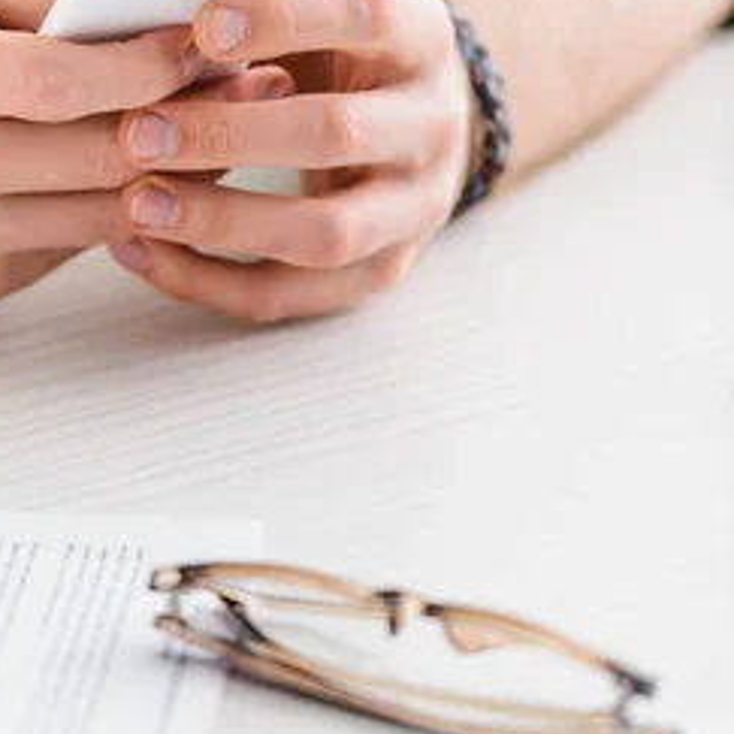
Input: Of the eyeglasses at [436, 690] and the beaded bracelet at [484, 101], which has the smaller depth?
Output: Looks like the eyeglasses.
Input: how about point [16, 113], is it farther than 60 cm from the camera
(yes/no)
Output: yes
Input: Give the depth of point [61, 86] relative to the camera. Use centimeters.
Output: Looks like 96.4 cm.
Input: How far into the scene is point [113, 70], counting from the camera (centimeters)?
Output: 96.5 cm from the camera.
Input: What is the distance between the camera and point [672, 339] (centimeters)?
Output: I'd say 100.1 cm.
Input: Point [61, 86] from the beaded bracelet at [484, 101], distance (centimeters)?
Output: Roughly 15.9 cm in a straight line.
